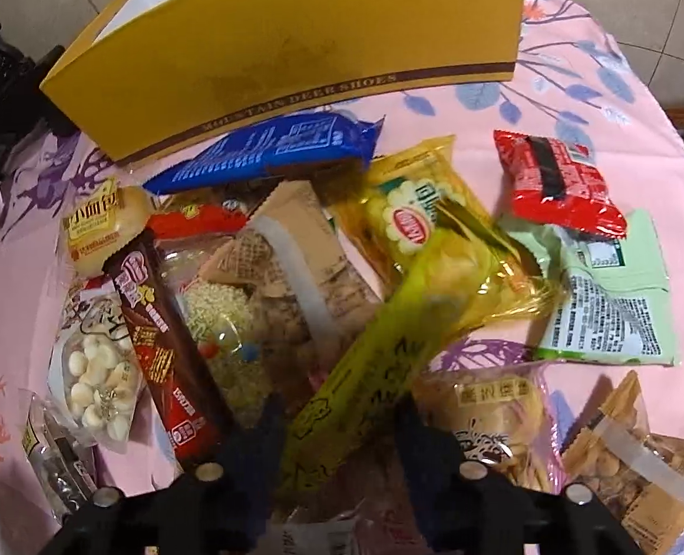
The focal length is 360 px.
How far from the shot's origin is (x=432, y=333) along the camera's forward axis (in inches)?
4.01

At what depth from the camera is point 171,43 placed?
169 mm

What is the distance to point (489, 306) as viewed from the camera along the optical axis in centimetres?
13.2

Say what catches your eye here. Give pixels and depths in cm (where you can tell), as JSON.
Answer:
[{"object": "long yellow-green snack bar", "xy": [381, 362], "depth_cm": 10.3}, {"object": "brown paper packet", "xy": [287, 256], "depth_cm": 12.9}, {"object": "pale green packet", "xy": [611, 297], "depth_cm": 13.3}, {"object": "blue wrapper", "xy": [270, 150], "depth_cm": 16.0}, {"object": "clear yellow cracker bag", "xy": [440, 236]}, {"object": "red packet", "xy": [558, 179], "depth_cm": 14.5}]

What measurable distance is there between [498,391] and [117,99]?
282 millimetres

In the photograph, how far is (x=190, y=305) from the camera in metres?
0.150

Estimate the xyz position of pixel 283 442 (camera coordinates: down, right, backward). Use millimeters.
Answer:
(46, -17, -92)

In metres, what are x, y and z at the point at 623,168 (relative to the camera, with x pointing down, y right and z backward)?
(-0.076, 0.181, -0.175)

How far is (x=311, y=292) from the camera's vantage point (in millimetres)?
131

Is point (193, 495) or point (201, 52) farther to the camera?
point (201, 52)

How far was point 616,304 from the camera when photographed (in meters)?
0.130

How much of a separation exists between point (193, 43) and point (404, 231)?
172 millimetres

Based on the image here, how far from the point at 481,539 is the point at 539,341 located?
0.354 feet

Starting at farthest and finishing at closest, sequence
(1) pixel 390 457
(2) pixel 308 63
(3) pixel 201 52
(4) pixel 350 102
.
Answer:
1. (4) pixel 350 102
2. (2) pixel 308 63
3. (3) pixel 201 52
4. (1) pixel 390 457

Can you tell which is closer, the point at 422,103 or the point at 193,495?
the point at 193,495

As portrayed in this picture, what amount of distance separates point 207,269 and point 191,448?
3.00 inches

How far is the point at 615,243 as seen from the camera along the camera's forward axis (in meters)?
0.147

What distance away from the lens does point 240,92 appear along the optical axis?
0.712 ft
